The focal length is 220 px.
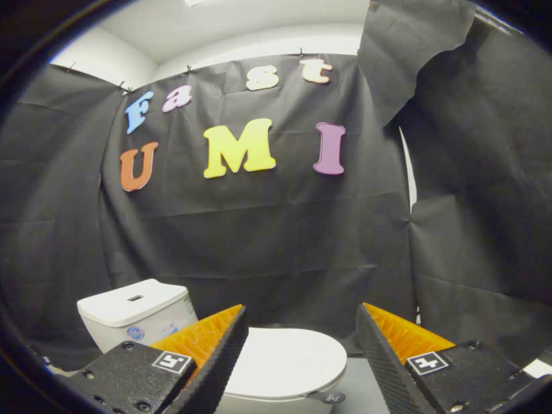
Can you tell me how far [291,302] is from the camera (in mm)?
1064

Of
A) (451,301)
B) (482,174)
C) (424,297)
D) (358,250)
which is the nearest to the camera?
(482,174)

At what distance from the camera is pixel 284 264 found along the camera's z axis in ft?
3.512

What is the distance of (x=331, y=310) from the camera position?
3.284 feet

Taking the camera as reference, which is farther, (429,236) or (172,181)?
(172,181)

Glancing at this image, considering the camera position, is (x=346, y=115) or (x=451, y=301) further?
(x=346, y=115)

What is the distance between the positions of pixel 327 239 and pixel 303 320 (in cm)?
54.8

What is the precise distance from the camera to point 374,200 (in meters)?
0.932

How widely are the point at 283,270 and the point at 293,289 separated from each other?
129mm

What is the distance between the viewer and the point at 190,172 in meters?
1.157

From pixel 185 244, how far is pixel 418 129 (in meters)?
1.332

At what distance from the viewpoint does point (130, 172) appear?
3.978 ft

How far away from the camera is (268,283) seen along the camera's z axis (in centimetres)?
108.1

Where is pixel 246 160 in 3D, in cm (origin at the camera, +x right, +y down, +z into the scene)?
(-15.4, -27.1, 108.6)

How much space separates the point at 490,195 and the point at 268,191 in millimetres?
940

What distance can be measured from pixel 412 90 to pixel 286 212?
2.913 feet

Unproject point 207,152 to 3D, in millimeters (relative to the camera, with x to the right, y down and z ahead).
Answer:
(-387, -348, 1136)

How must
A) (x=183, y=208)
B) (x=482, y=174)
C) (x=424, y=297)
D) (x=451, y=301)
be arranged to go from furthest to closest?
(x=183, y=208) → (x=424, y=297) → (x=451, y=301) → (x=482, y=174)

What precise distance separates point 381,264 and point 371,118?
2.752 feet

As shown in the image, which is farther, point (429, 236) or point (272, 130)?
point (272, 130)

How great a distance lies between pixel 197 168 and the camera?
114.7cm

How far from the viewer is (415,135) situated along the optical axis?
0.726 m

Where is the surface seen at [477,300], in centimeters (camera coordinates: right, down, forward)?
(63.0, 33.4, 39.6)
